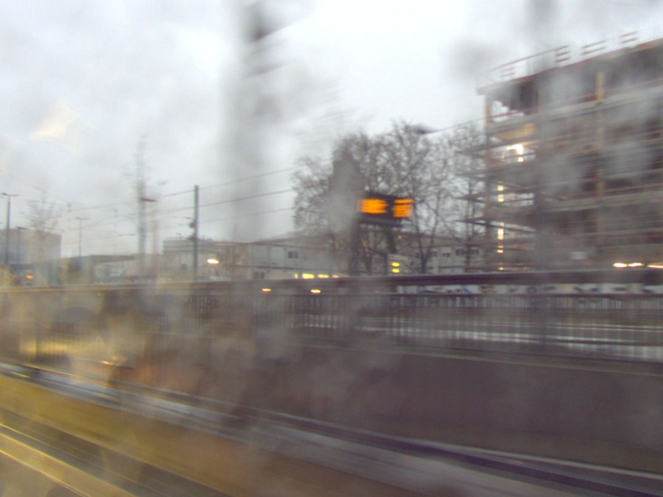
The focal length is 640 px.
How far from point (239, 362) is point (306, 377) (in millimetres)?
2393

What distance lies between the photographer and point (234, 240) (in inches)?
1882

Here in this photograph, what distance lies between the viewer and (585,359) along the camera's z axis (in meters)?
9.07

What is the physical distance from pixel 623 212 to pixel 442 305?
17.6m

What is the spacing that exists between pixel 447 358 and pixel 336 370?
2760 mm

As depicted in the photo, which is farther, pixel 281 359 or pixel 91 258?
pixel 91 258

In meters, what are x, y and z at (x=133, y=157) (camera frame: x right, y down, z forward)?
(-6.28, -2.83, 21.91)

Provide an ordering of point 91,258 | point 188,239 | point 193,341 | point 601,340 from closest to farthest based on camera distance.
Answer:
1. point 601,340
2. point 193,341
3. point 91,258
4. point 188,239

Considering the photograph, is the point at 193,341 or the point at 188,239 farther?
the point at 188,239

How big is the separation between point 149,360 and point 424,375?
9.78m

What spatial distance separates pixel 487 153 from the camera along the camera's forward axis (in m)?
55.5

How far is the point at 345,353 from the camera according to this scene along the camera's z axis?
11.9 metres

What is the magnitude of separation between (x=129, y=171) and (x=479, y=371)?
1579 cm

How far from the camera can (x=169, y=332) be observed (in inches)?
778

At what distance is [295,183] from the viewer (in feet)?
227

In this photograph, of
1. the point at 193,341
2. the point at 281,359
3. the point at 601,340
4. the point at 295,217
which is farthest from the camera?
the point at 295,217

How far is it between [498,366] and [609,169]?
150 feet

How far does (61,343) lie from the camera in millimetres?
7138

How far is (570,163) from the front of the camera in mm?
48933

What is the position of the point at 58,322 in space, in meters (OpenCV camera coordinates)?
(-2.86, 0.77, 7.24)

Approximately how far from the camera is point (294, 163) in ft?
221

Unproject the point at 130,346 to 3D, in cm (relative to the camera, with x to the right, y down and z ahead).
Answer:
(-560, 271, 1892)

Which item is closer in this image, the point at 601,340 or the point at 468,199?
the point at 601,340
